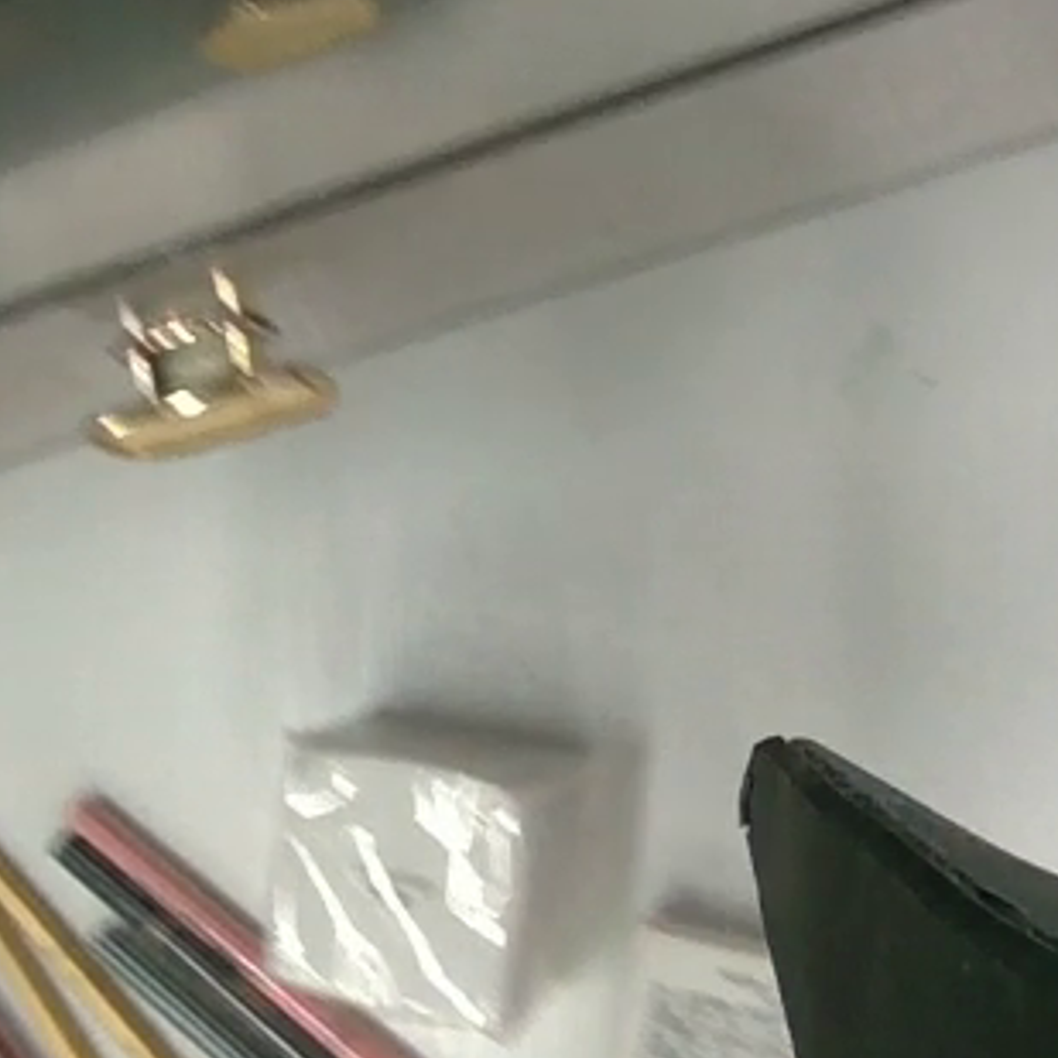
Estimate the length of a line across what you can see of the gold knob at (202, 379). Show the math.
Physical size ≈ 2.2 cm
Edges: (182, 310), (222, 444)
Apparent size = sqrt((222 - 182)^2 + (444 - 310)^2) = 140 px
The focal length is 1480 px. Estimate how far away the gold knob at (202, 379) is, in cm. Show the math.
Distance from the camera = focal length * physical size / apparent size = 1480 * 2.2 / 140 = 23.3 cm
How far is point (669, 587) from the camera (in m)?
0.338
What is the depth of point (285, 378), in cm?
23.2
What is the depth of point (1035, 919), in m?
0.096
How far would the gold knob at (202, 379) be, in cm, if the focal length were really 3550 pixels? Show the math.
Distance from the camera = focal length * physical size / apparent size = 3550 * 2.2 / 140 = 55.8 cm
